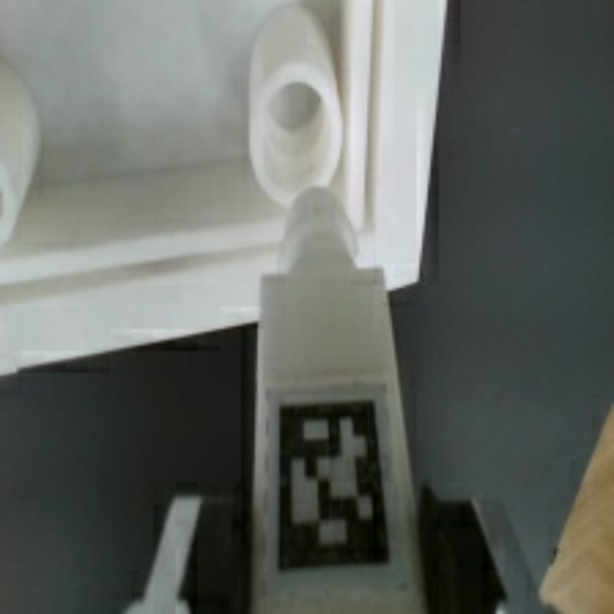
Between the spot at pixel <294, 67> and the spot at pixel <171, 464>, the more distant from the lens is the spot at pixel <171, 464>.
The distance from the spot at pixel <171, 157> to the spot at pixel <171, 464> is 124 mm.
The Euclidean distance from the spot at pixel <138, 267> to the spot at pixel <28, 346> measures 51 mm.
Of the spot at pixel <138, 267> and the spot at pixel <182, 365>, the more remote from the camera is the spot at pixel <182, 365>.
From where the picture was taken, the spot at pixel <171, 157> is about 183 mm away.
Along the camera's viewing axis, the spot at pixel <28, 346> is 179 mm out.
